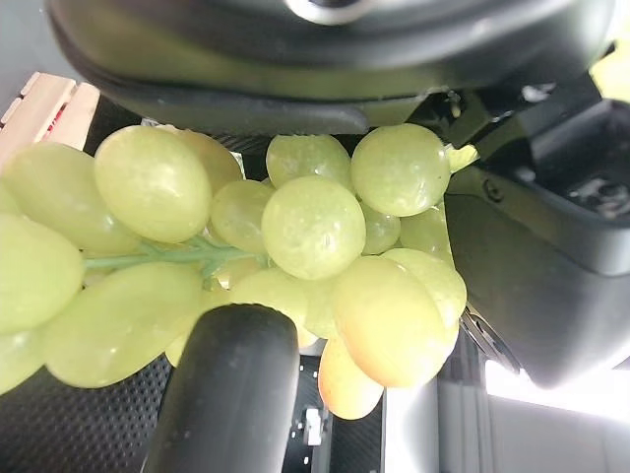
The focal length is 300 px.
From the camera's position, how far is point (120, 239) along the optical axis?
85 mm

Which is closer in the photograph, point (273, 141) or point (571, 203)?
point (571, 203)

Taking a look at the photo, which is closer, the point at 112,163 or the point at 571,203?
the point at 571,203

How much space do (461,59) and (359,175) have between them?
1.50 inches

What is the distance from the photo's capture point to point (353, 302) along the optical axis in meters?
0.076

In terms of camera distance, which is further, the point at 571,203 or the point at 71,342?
the point at 71,342

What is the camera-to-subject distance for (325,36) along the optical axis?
1.84 inches

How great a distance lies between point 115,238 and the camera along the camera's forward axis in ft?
0.280

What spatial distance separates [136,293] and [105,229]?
20mm

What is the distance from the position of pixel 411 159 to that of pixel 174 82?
2.06 inches

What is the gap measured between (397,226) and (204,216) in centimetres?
5.7

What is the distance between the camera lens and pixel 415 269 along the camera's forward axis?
0.084 metres

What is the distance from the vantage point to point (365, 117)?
0.196 ft

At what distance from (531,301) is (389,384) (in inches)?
1.46

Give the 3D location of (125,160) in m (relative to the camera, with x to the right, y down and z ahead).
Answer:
(-0.053, -0.022, 0.076)

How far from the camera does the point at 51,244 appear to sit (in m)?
0.083

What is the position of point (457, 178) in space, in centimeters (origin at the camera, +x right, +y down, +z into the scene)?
(2.8, -1.5, 6.7)

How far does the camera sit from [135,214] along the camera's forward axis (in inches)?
3.10

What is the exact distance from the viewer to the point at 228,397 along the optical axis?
54 mm

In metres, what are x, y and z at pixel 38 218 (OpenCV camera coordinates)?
(-0.090, -0.009, 0.090)

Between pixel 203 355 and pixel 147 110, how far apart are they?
0.164 feet
